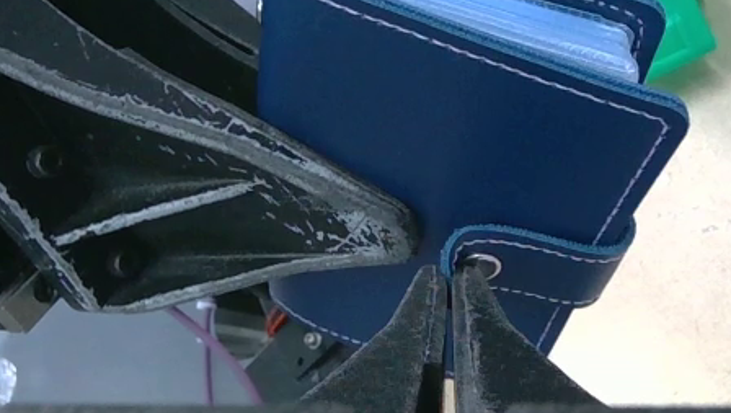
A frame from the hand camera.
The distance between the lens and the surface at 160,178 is 0.159m.
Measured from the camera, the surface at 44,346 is 0.864m away.
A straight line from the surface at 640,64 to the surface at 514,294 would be 0.053m long.
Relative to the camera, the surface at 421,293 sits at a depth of 0.122m.
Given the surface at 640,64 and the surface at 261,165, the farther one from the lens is the surface at 261,165.
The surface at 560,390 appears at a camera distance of 0.081m.
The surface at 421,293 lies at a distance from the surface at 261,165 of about 0.043m.
